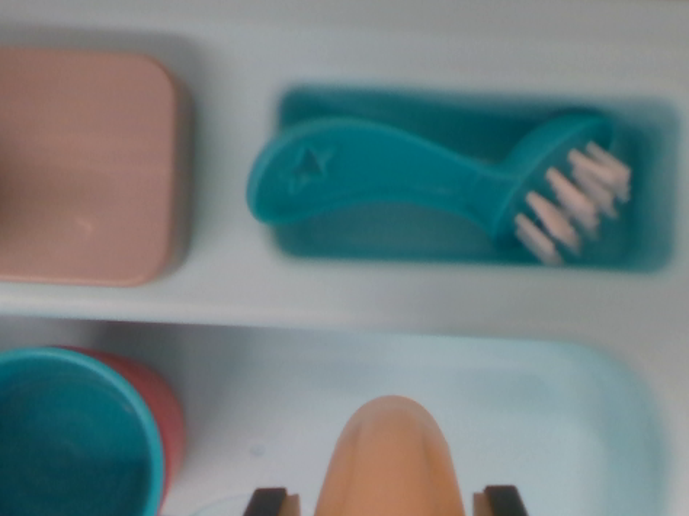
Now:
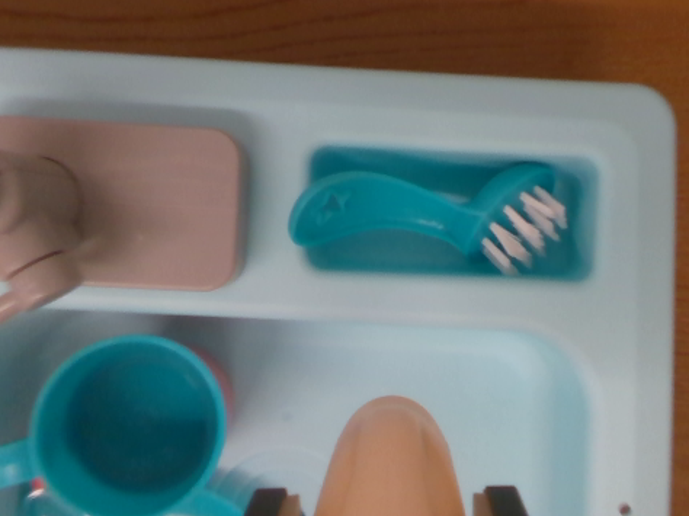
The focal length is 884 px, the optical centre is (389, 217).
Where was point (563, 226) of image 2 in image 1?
[624, 198]
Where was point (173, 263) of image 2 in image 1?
[82, 246]
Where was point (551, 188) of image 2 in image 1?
[608, 146]
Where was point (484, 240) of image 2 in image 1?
[518, 216]
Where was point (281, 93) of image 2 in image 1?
[238, 11]
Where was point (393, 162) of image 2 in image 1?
[394, 108]
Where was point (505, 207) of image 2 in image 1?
[547, 169]
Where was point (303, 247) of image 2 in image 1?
[269, 225]
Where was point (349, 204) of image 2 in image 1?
[333, 165]
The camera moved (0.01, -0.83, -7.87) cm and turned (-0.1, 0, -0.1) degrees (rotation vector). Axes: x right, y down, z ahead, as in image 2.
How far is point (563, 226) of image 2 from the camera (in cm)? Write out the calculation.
In image 1: (624, 198)
Lens distortion: small
Corrected for the turn = (624, 198) rotated by (0.1, 0, 0.1) degrees = (624, 197)
Shift in x = 624 - 563 = 61 px
Pixels from centre = 624 - 389 = 235 px
Depth = (focal length * move right - pixels from centre * move ahead) / shift = (884 * 0.01 - 235 * (-7.87)) / 61 = (8.84 - (-1849.45)) / 61 = 1858.29 / 61 = 30.5 cm
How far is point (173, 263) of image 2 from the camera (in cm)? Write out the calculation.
In image 1: (82, 246)
Lens distortion: small
Corrected for the turn = (82, 246) rotated by (0.1, 0, 0.1) degrees = (82, 244)
Shift in x = 82 - 173 = -91 px
Pixels from centre = 82 - 389 = -307 px
Depth = (focal length * move right - pixels from centre * move ahead) / shift = (884 * 0.01 - (-307) * (-7.87)) / (-91) = (8.84 - 2416.09) / (-91) = -2407.25 / (-91) = 26.5 cm
